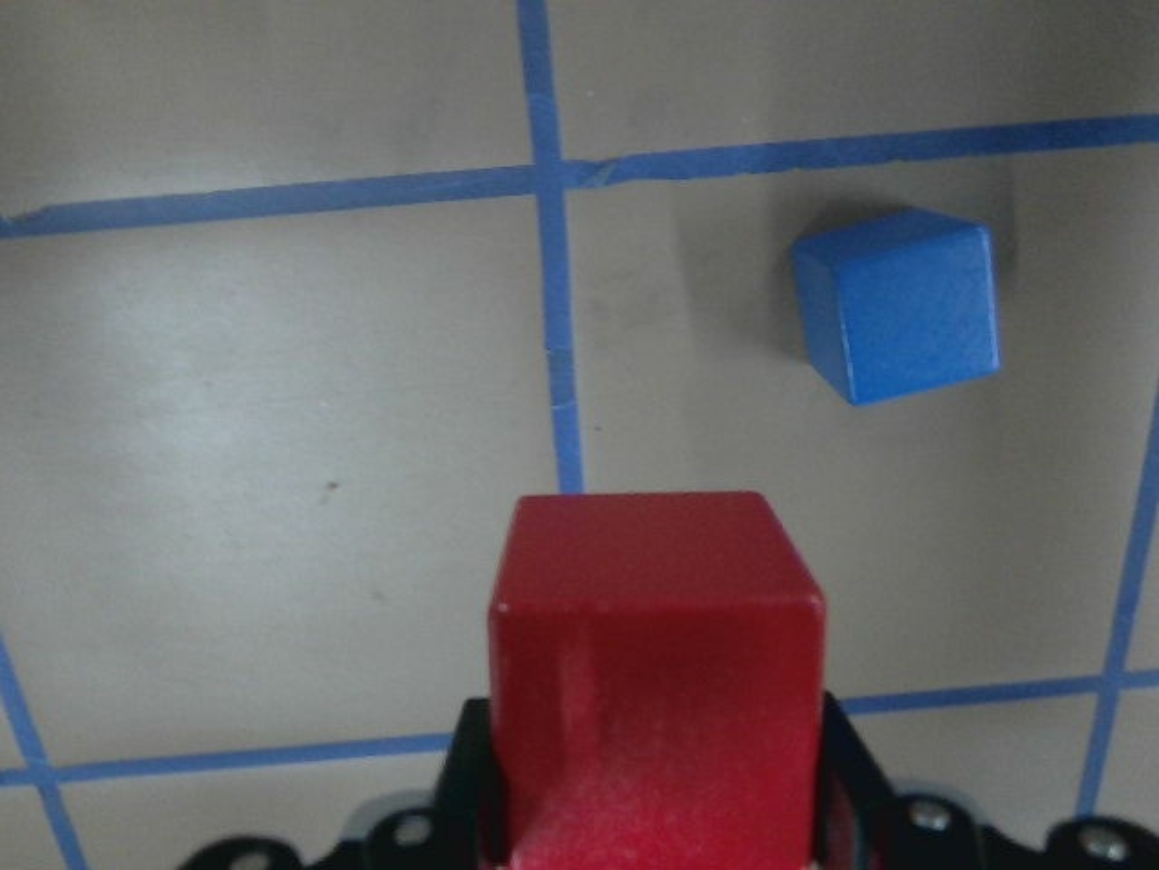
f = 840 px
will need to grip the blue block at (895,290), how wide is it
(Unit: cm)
Best guess: 6.2 cm.
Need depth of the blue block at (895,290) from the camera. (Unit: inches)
It's roughly 10.2 in from the lens.
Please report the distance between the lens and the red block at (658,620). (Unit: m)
The camera is 0.121 m from the red block at (658,620).
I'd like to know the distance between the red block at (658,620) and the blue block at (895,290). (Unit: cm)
Around 17.9 cm, point to point.
